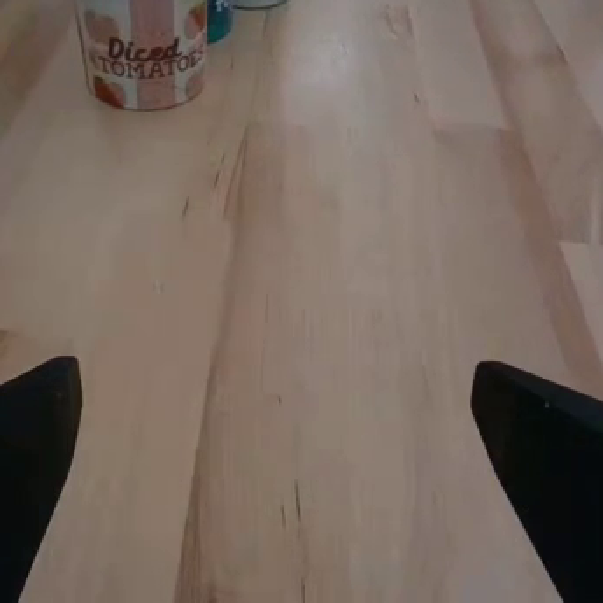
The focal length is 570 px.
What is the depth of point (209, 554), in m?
0.158
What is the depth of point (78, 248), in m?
0.225
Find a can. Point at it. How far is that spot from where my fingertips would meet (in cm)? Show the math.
Where the fingertips would meet: at (291, 392), depth ≈ 11.0 cm
Can: at (139, 9), depth ≈ 24.7 cm
Forward = object depth - fingertip depth = 24.7 - 11.0 = 13.7 cm
Right of the fingertips ≈ -5.4 cm
Down from the fingertips ≈ -14.3 cm
Total distance = √(forward² + right² + down²) = √(13.7² + (-5.4)² + (-14.3)²) = 20.5 cm
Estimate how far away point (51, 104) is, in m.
0.284
